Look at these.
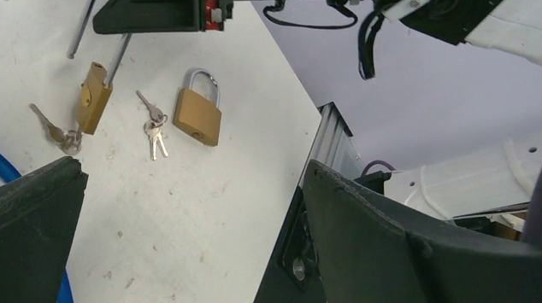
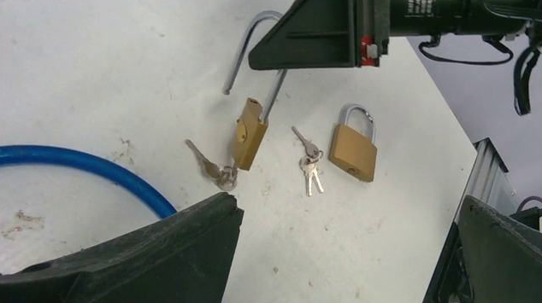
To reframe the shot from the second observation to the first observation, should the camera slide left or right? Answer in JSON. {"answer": "right"}
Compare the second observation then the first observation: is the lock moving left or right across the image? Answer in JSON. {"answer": "left"}
